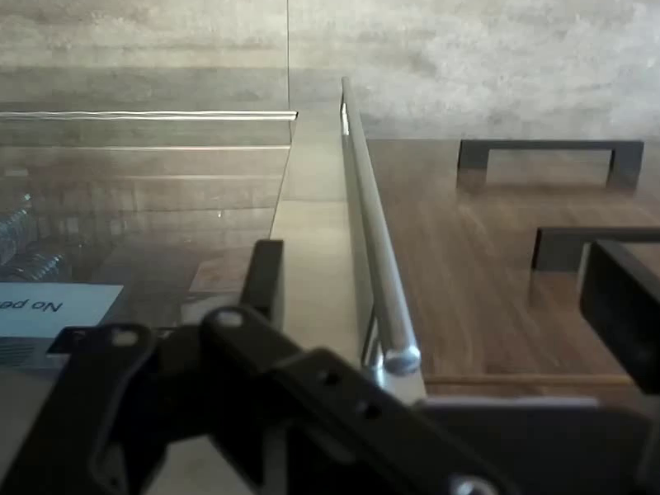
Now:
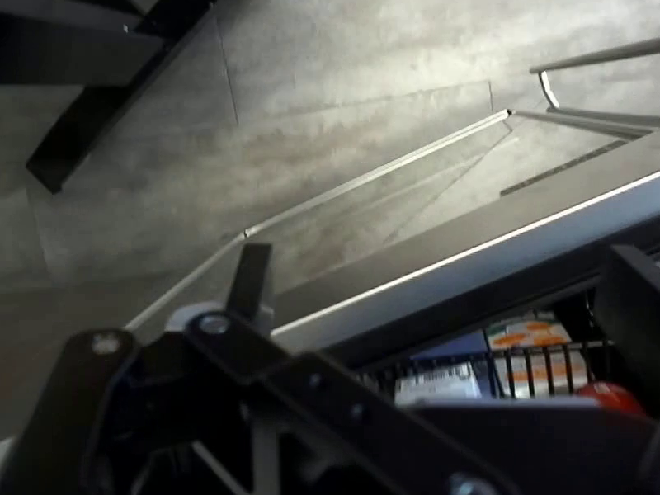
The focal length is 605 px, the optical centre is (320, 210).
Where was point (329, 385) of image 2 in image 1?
on the gripper
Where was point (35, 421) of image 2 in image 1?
on the gripper
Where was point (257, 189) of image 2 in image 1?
out of view
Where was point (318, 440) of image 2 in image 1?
on the gripper
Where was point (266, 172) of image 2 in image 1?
[9, 29]
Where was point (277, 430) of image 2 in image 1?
on the gripper
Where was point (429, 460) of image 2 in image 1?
on the gripper
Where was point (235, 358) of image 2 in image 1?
on the gripper
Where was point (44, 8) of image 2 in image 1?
out of view
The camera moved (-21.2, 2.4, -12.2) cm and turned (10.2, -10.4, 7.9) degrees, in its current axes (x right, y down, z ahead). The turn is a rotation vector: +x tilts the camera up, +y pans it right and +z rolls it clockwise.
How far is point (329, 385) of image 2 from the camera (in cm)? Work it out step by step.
Match in image 1: it moves with the camera, so can't triangulate
Depth by eye ~ 9.1 cm
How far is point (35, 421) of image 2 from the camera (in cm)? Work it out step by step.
Match in image 1: it moves with the camera, so can't triangulate
Depth by eye ~ 8.9 cm
